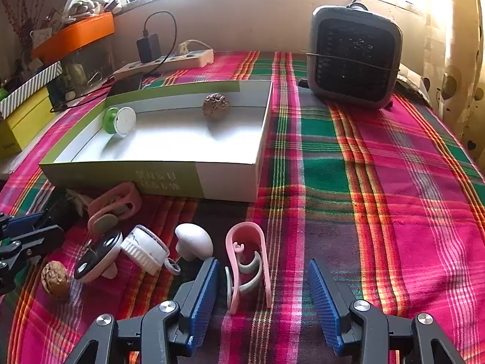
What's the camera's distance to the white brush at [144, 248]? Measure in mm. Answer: 108mm
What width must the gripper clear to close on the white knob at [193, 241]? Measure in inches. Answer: 0.7in
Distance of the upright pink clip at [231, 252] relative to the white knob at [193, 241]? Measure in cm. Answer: 2.1cm
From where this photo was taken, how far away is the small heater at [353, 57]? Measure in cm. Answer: 20.6cm
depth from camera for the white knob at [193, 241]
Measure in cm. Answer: 11.3cm
